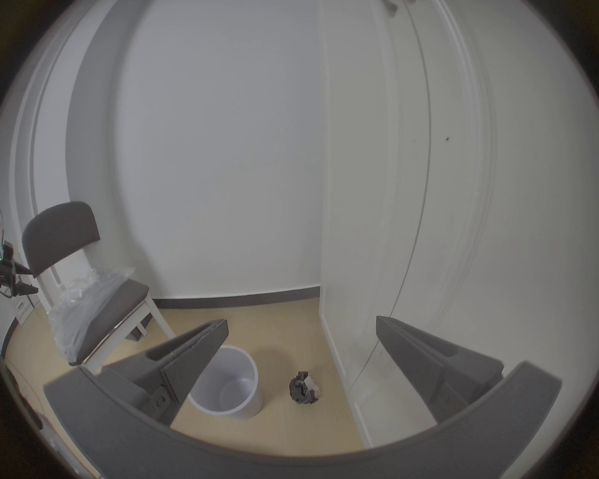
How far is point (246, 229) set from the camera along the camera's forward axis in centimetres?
73.7

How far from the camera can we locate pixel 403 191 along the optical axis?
0.618ft

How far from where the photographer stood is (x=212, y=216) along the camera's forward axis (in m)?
0.683

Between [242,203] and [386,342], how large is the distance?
71.6 cm

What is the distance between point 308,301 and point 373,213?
0.815m

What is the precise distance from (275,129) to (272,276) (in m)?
0.719

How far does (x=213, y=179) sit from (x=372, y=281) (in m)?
0.699

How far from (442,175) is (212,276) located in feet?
3.126

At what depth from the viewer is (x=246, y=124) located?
561mm

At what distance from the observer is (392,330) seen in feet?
0.238

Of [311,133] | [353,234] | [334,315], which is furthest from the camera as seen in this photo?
[311,133]

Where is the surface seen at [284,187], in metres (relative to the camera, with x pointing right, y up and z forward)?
(-0.066, 0.230, 0.692)

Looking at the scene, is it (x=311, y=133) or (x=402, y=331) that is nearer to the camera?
(x=402, y=331)

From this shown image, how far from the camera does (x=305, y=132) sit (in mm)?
610

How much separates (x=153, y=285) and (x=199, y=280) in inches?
13.28

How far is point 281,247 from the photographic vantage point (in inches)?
31.66

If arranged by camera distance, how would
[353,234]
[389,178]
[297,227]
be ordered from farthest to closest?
[297,227], [353,234], [389,178]

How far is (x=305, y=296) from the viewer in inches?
37.86

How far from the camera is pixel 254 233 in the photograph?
0.751 metres

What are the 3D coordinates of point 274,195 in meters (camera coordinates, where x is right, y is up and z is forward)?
(-0.112, 0.200, 0.697)

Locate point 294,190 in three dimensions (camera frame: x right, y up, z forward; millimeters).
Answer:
(-22, 224, 703)

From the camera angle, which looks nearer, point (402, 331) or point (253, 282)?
point (402, 331)

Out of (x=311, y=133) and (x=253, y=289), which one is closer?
(x=311, y=133)
